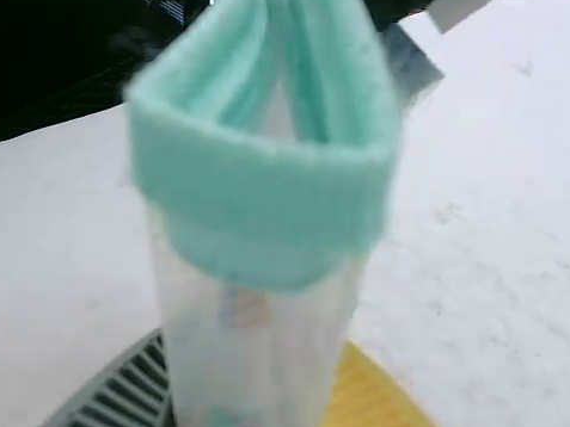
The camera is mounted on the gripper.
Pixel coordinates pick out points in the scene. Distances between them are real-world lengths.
The spot at pixel (x=506, y=309) lies at a distance from the spot at pixel (x=568, y=208) of about 94 millimeters.
When the spot at pixel (x=78, y=363) and the spot at pixel (x=365, y=379) are compared by camera distance, the farther is the spot at pixel (x=78, y=363).
The spot at pixel (x=421, y=333) appears at a camera distance of 269 millimeters.
